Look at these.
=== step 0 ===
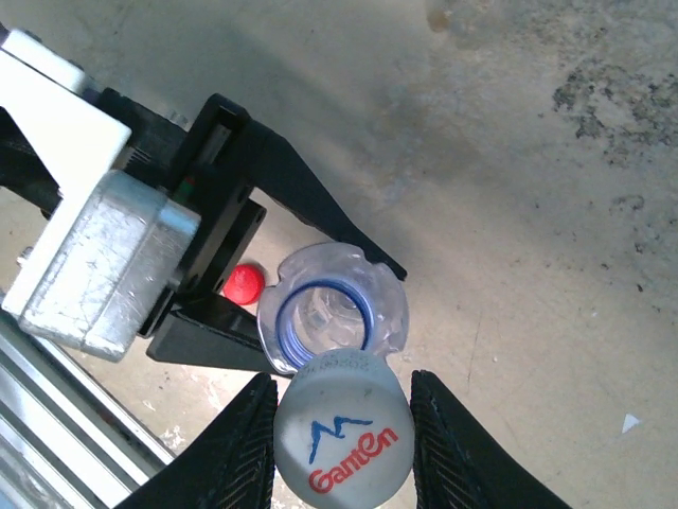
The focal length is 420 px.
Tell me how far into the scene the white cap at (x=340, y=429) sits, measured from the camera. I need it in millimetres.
88 millimeters.
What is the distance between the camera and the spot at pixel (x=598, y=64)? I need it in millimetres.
293 millimeters.
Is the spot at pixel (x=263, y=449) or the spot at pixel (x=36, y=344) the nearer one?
The spot at pixel (x=263, y=449).
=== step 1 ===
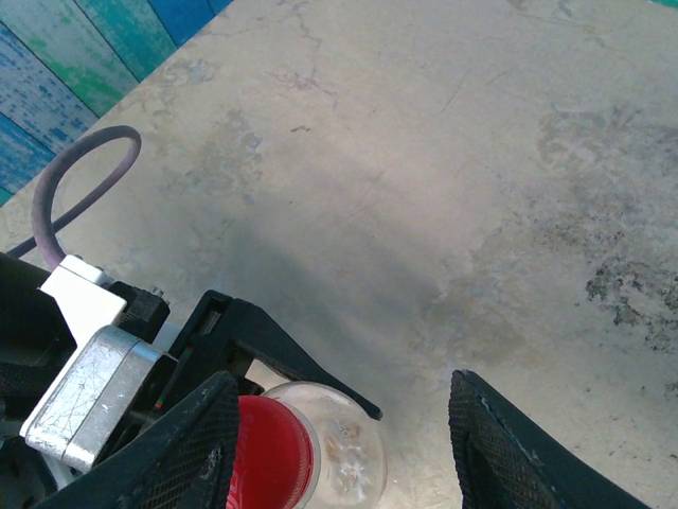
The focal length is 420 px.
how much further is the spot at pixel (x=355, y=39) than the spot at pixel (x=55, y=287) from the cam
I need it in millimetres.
360 millimeters.
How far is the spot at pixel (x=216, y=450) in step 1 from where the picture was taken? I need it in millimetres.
81 millimeters.
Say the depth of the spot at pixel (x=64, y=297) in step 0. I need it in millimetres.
89 millimeters.
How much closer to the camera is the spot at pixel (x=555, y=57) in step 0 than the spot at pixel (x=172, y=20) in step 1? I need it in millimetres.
320 millimeters.
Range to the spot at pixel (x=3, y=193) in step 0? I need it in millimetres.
332 millimeters.
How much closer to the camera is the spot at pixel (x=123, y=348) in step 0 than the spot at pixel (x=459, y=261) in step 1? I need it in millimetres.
270 millimeters.
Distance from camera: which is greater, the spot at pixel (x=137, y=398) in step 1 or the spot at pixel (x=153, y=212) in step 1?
The spot at pixel (x=153, y=212) in step 1.
